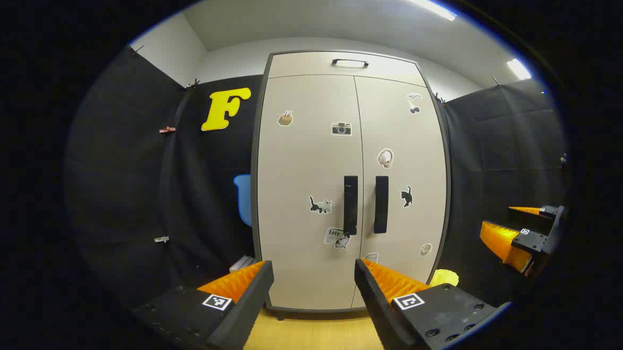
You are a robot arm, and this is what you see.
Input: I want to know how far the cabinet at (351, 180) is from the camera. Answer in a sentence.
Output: The depth is 13.8 in.
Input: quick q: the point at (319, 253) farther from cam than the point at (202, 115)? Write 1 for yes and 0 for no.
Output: 0
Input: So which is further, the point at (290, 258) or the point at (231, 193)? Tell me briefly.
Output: The point at (231, 193), by depth.
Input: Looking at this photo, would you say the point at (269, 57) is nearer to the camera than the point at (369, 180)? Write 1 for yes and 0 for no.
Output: 0
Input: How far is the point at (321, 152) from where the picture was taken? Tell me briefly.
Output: About 15.7 in.
